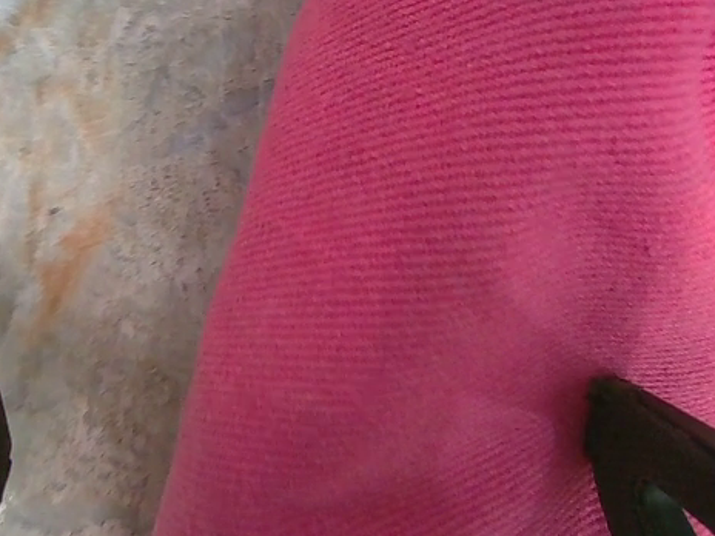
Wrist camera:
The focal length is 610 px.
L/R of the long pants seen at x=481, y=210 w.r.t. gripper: right
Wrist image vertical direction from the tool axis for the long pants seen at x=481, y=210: up
